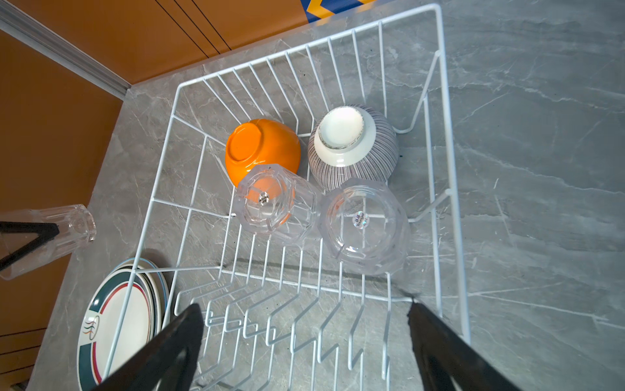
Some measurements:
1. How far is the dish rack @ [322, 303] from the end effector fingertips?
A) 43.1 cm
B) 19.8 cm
B
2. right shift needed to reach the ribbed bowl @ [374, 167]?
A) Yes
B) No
A
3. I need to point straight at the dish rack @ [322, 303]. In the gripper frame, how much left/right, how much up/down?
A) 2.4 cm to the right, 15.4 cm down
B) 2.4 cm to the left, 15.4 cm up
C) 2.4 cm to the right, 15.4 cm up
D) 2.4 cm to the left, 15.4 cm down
A
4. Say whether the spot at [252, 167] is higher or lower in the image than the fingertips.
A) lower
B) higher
B
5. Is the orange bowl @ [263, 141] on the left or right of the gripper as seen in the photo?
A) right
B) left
B
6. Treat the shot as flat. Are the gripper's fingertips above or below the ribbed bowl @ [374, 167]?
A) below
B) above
A
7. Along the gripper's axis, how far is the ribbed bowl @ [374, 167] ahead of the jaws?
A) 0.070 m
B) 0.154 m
B
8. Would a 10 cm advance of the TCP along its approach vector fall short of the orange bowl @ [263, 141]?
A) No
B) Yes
B
